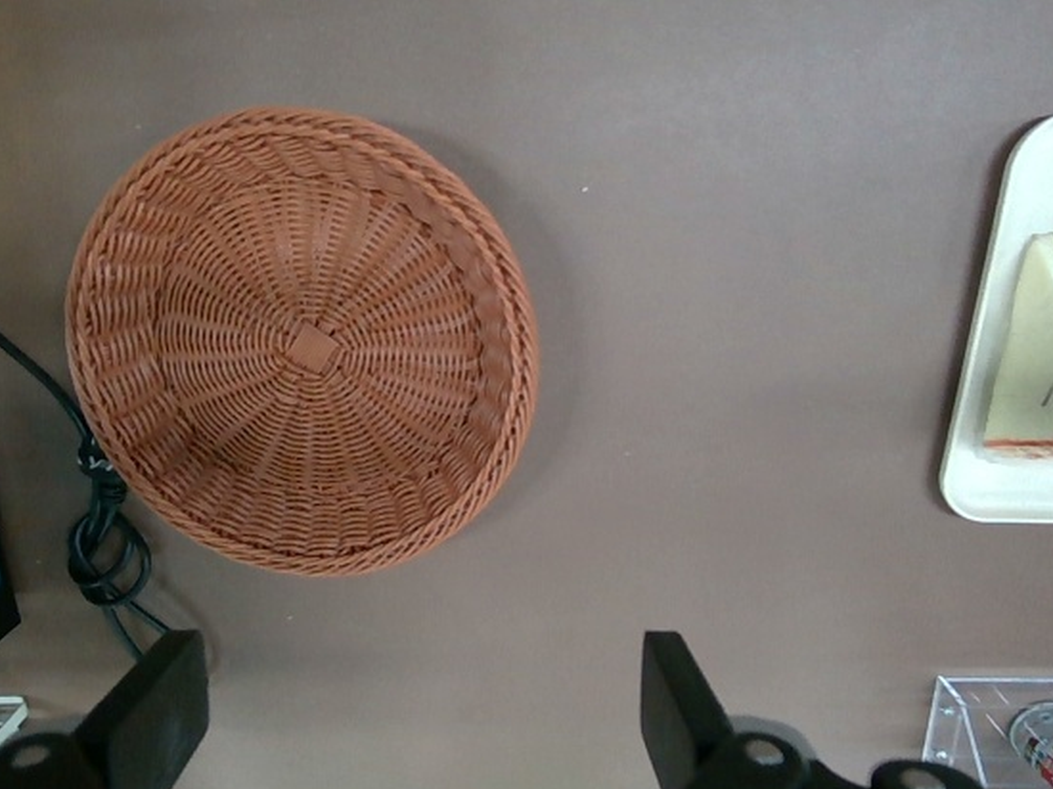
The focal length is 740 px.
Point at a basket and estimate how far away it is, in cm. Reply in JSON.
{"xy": [303, 324], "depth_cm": 48.0}
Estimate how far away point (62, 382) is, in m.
0.522
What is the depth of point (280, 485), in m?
0.526
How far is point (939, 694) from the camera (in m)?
0.564
